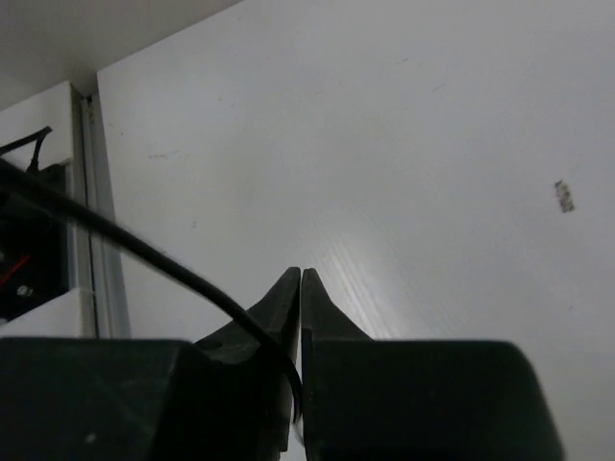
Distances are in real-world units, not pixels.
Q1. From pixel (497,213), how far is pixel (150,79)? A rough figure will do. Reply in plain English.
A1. Straight line: 50 cm.

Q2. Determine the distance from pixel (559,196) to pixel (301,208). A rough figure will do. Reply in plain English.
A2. About 22 cm.

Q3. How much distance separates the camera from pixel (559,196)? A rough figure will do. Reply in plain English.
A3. Roughly 31 cm.

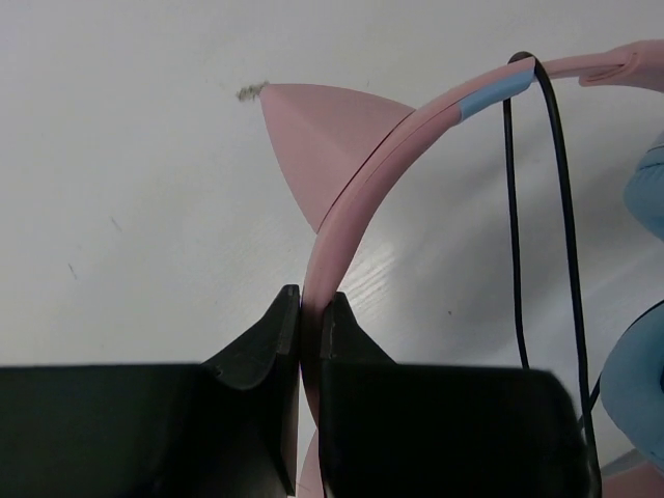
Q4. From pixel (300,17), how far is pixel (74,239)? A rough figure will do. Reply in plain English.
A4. Straight line: 29 cm.

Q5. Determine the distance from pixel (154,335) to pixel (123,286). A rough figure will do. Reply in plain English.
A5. About 5 cm.

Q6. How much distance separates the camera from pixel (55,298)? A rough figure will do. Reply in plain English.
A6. Roughly 38 cm.

